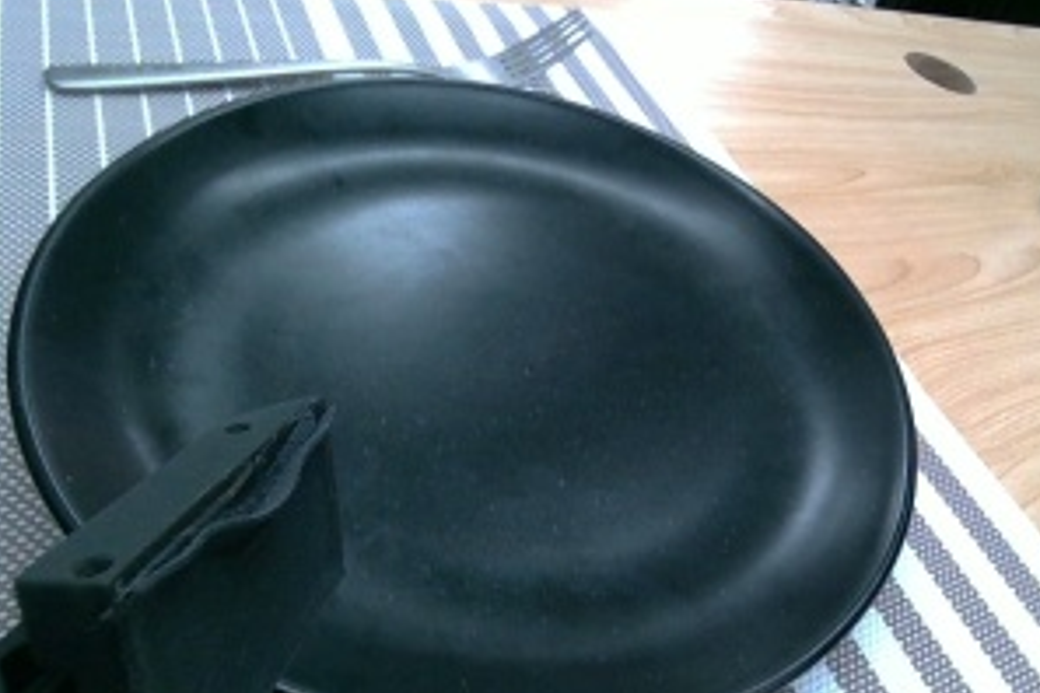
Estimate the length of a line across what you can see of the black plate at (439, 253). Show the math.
True span ≈ 19.5 cm
Edges: (18, 301), (905, 522)
Apparent span = sqrt((905 - 18)^2 + (522 - 301)^2) = 914 px
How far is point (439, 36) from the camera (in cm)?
32.7
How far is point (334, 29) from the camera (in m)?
0.307
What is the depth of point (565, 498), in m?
0.182
